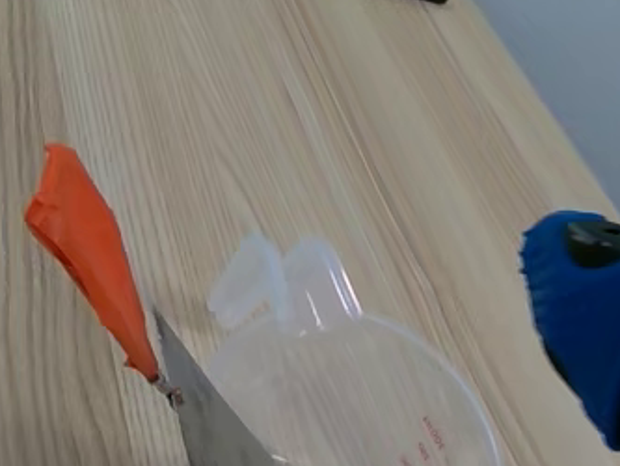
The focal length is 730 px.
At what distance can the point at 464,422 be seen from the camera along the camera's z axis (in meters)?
0.230

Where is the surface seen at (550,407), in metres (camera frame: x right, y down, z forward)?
(0.124, 0.090, 0.376)

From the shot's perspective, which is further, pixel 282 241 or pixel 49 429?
pixel 282 241

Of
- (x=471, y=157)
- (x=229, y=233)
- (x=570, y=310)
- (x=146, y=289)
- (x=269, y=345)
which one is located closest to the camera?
(x=570, y=310)

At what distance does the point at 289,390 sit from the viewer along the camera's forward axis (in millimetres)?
268

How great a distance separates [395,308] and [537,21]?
485mm

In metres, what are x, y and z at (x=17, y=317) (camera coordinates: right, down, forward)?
(-0.110, 0.032, 0.276)

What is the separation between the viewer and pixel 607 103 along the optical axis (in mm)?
762

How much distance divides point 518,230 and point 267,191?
17.7 centimetres

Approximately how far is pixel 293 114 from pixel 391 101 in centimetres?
8.9

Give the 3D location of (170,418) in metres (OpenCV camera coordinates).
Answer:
(-0.053, 0.070, 0.278)

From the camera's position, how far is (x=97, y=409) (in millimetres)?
268

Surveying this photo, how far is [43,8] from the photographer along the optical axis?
0.392m

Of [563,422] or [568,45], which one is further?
[568,45]

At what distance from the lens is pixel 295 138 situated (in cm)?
41.9

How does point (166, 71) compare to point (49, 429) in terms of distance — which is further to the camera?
point (166, 71)

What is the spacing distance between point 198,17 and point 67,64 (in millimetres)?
106

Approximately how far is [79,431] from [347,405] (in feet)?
0.313

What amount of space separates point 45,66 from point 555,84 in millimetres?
569

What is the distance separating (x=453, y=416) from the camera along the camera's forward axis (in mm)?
234

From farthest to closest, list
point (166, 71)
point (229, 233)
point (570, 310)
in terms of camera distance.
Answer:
point (166, 71), point (229, 233), point (570, 310)

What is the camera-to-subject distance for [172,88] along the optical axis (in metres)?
0.398

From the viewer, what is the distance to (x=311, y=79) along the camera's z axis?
464 mm
